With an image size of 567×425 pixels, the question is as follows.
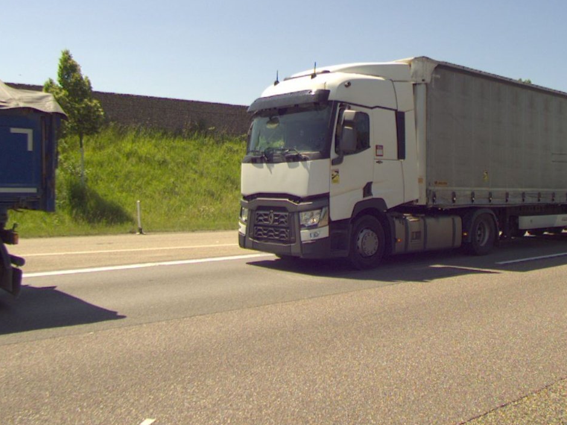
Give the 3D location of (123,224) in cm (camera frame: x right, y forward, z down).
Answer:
(-546, 2041, 39)

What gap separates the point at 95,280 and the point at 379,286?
14.4ft

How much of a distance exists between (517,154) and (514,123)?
723mm

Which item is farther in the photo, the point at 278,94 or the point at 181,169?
the point at 181,169

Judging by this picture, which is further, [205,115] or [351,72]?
[205,115]

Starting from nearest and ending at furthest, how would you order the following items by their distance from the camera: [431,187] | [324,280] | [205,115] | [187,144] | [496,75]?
[324,280] < [431,187] < [496,75] < [187,144] < [205,115]

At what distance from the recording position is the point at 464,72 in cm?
1256

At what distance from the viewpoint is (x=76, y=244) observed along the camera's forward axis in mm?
15453

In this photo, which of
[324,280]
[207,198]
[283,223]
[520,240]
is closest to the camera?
[324,280]

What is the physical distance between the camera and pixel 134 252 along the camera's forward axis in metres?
13.4

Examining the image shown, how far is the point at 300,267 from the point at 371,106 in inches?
122

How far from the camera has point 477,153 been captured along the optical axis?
42.7 ft

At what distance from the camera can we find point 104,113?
28.0 metres

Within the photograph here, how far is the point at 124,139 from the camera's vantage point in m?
27.5

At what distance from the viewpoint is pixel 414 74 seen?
38.7 feet

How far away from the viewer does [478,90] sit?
1299 centimetres

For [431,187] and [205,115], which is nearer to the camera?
[431,187]

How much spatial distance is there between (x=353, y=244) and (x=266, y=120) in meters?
2.93

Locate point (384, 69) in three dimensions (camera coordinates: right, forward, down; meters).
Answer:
(1.92, 11.36, -2.64)

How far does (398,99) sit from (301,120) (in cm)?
217

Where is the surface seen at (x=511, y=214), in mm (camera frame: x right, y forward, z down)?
(5649, 14867, 56)

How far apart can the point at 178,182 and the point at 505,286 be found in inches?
764

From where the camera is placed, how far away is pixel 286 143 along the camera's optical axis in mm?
11108
